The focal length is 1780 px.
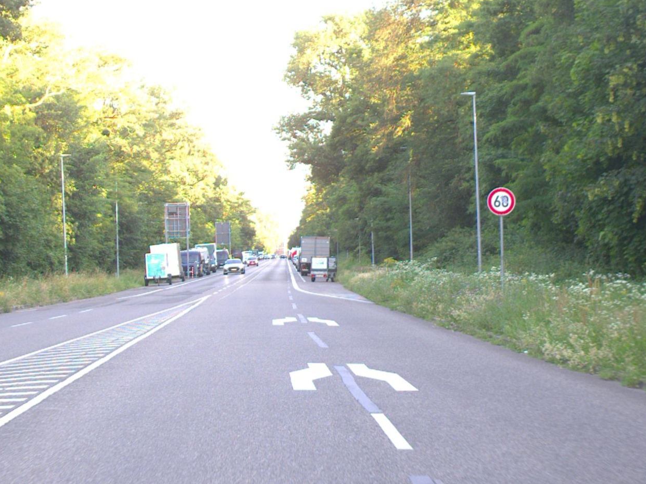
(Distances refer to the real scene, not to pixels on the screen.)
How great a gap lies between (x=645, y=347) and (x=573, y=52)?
3132cm

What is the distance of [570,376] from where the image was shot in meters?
24.1

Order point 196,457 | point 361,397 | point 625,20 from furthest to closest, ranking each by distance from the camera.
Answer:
1. point 625,20
2. point 361,397
3. point 196,457

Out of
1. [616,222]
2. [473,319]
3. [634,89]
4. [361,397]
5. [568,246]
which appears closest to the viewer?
[361,397]

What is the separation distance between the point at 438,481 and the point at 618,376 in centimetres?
1013

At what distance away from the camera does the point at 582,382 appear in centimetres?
2284

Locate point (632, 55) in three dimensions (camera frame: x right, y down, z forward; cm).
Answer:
(776, -466, 4481)

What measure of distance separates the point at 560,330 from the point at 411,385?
9.05 meters

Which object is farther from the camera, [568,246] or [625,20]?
[568,246]

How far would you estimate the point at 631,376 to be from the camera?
72.6ft

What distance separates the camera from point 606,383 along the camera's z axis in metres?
22.7

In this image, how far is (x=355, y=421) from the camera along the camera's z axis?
56.1 feet

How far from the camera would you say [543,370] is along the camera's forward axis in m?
25.3

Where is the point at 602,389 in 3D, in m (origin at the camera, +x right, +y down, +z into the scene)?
(3.41, 1.78, 21.72)

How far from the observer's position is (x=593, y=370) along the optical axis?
957 inches

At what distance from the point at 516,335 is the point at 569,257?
29.0 meters

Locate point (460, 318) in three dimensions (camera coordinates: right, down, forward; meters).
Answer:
(3.26, 1.79, 42.18)

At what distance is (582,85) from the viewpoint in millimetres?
50444

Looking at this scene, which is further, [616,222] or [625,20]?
[616,222]

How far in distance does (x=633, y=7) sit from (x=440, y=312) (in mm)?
8821

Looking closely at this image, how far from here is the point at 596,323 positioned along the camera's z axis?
89.0 feet

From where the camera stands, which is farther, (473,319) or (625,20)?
(625,20)

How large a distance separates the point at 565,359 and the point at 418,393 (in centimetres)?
564
